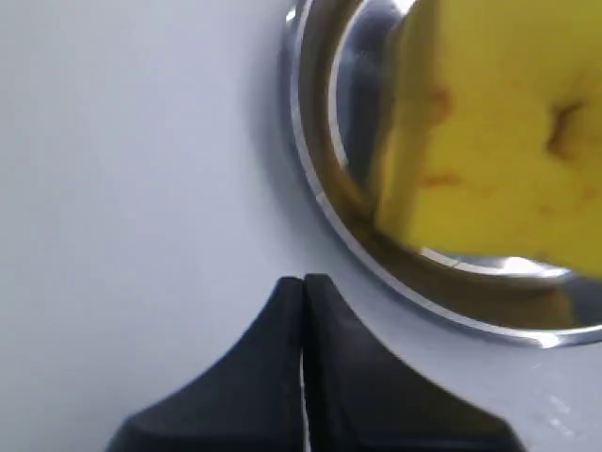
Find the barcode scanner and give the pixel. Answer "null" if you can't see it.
null
Does this frame include the sponge? Reply YES or NO.
YES
How far away from the viewer does point <416, 345> sit? No need to be exact.
0.26 m, roughly.
